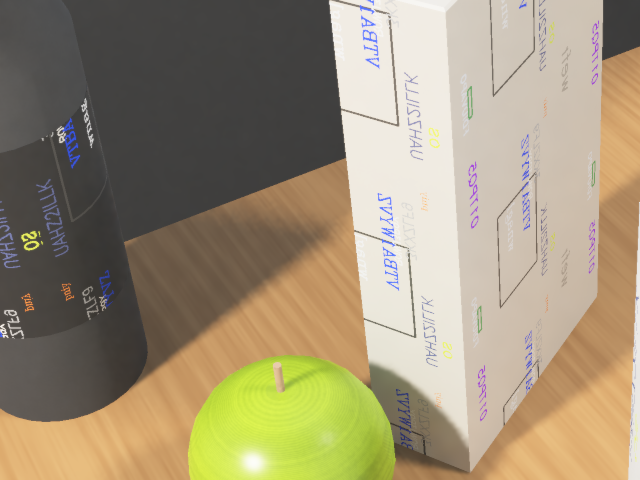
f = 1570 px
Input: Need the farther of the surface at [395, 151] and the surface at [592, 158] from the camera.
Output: the surface at [592, 158]
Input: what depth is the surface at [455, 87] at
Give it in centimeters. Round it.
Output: 41 centimeters
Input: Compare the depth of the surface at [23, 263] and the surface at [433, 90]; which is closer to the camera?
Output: the surface at [433, 90]
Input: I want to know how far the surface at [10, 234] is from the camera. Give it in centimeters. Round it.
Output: 49 centimeters
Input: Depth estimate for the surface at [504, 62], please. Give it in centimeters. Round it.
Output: 44 centimeters
